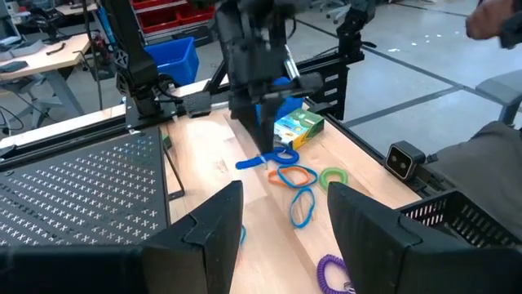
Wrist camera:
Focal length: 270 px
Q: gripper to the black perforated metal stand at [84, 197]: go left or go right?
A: left
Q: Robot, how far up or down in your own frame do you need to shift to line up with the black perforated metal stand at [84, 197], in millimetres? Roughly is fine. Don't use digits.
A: ninety-one millimetres down
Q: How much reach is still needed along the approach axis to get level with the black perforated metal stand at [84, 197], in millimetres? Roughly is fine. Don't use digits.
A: one hundred fifty-three millimetres
